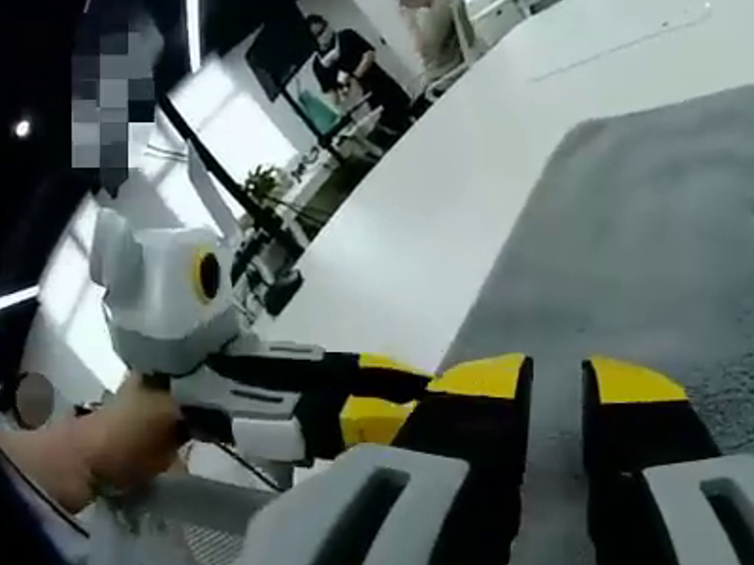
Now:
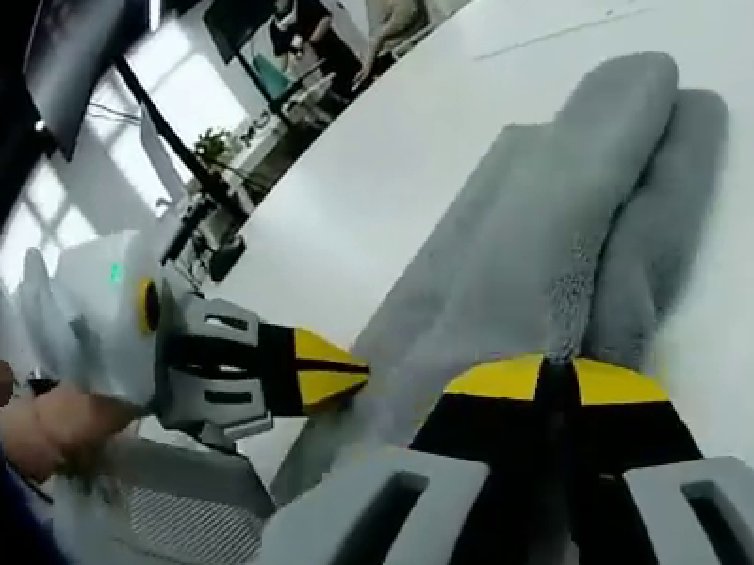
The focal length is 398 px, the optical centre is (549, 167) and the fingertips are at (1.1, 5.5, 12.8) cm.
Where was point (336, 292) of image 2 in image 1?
[402, 326]
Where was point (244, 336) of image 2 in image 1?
[306, 355]
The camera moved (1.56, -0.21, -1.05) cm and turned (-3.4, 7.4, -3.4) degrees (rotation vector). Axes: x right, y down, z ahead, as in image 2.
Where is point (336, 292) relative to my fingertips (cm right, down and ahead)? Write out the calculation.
In image 1: (402, 326)
Lens distortion: too large to triangulate
Estimated depth ≈ 28.4 cm
Right of the camera ≈ -17.7 cm
Down from the camera ≈ 10.4 cm
Offset = (right, down, depth) − fingertips = (-17.7, 10.4, 28.4) − (1.1, 5.5, 12.8) = (-18.8, 4.9, 15.6) cm
Between the fingers? no
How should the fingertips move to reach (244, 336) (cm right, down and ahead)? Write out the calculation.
In image 1: (306, 355)
Lens distortion: too large to triangulate
Estimated depth ≈ 15.6 cm
Right of the camera ≈ -16.8 cm
Down from the camera ≈ 9.3 cm
Offset = (right, down, depth) − fingertips = (-16.8, 9.3, 15.6) − (1.1, 5.5, 12.8) = (-17.9, 3.8, 2.8) cm
Between the fingers? no
